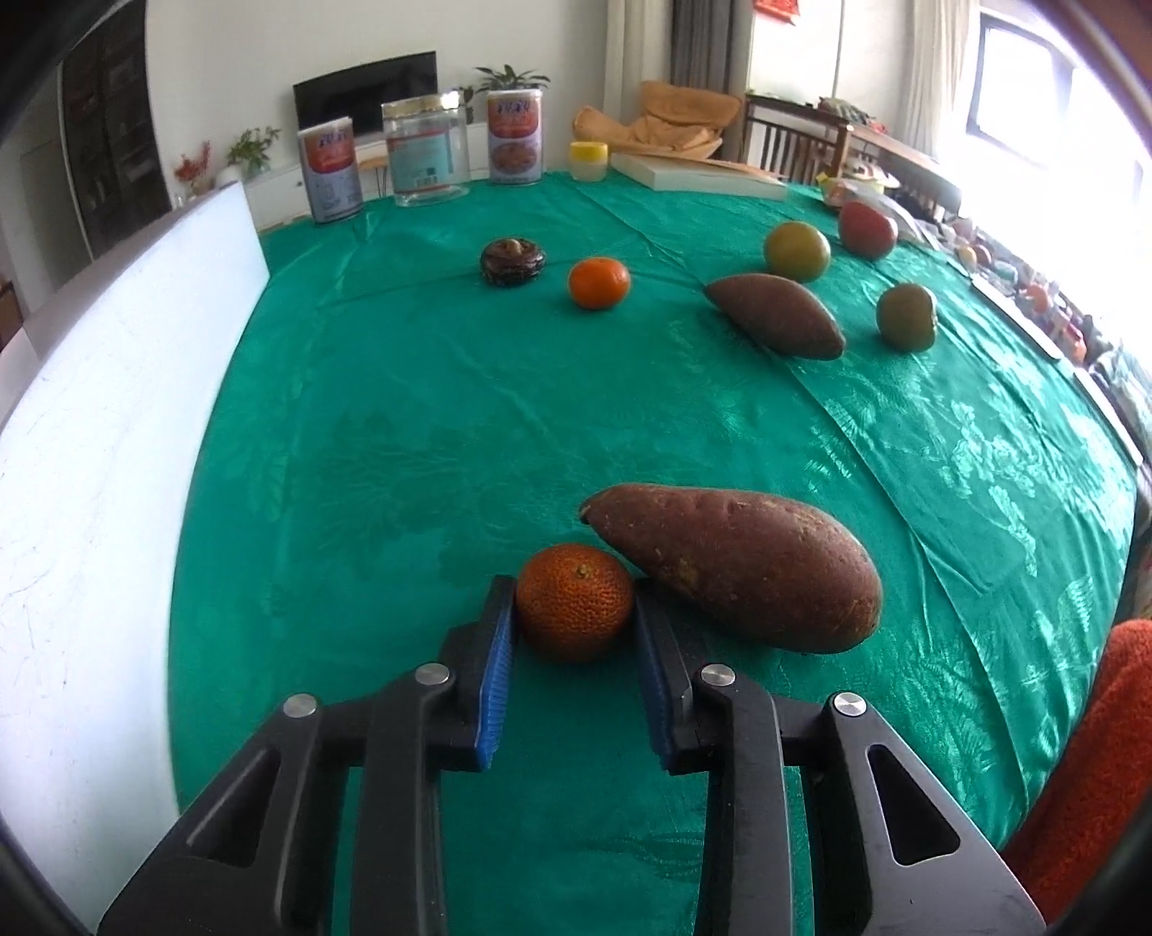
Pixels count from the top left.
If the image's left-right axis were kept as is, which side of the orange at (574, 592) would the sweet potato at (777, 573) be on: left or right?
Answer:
Right
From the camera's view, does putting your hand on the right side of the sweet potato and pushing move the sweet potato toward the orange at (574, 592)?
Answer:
Yes
